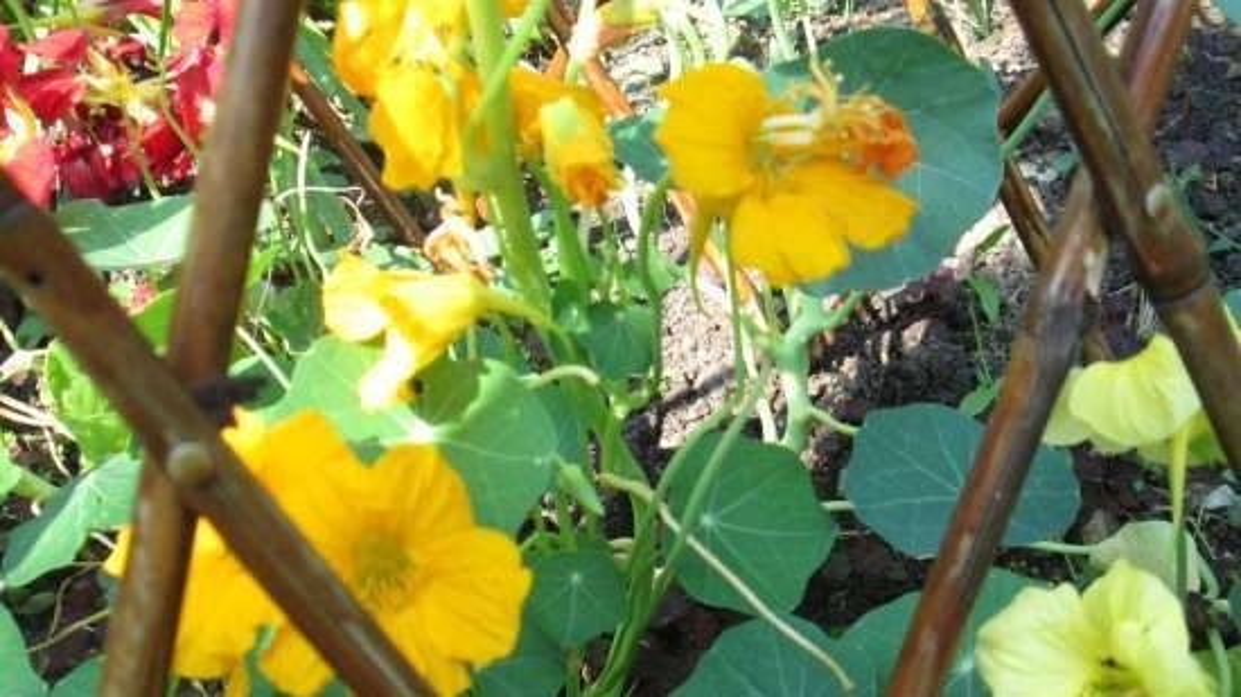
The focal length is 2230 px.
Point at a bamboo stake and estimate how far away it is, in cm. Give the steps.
Position in the image: (355, 159)
Opposite edges: (294, 64), (420, 244)
Span in the image = sqrt((420 - 294)**2 + (244 - 64)**2) = 220 px
Real span ~ 6.6 cm
Depth = focal length * real span / span in the image = 2230 * 6.6 / 220 = 66.9 cm
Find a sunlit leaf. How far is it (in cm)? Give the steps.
Position in the image: (935, 477)
Opposite edges: (849, 461), (1079, 504)
Span in the image = sqrt((1079 - 849)**2 + (504 - 461)**2) = 234 px
Real span ~ 6.1 cm
Depth = focal length * real span / span in the image = 2230 * 6.1 / 234 = 58.1 cm
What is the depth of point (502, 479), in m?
0.51
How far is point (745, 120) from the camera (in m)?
0.48
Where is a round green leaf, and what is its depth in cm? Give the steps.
Position in the image: (939, 136)
Opposite edges: (908, 30), (933, 269)
Span in the image = sqrt((933 - 908)**2 + (269 - 30)**2) = 240 px
Real span ~ 6.1 cm
Depth = focal length * real span / span in the image = 2230 * 6.1 / 240 = 56.7 cm
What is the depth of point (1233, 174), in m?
0.81
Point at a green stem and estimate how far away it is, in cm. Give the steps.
Position in the image: (709, 481)
Opposite edges: (655, 594), (763, 368)
Span in the image = sqrt((763 - 655)**2 + (594 - 368)**2) = 250 px
Real span ~ 5.9 cm
Depth = focal length * real span / span in the image = 2230 * 5.9 / 250 = 52.6 cm
